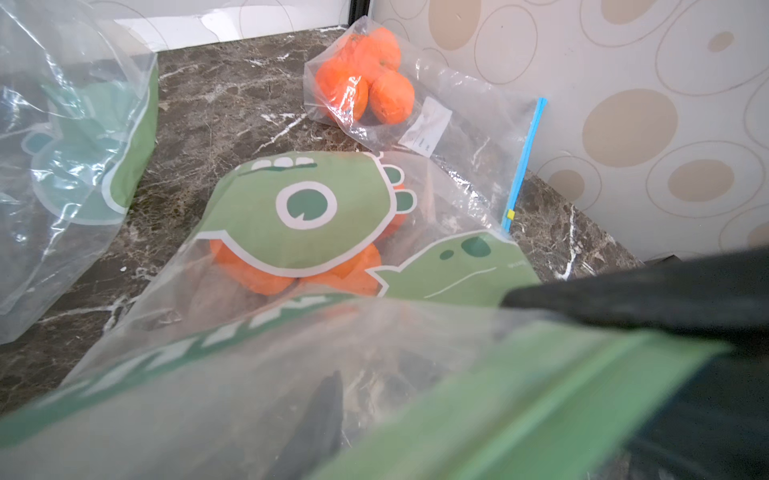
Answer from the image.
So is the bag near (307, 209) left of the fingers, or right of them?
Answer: left
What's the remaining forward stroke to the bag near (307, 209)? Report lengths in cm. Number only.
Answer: 13.6
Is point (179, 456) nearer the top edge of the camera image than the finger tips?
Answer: no
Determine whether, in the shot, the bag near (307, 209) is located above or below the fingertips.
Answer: above
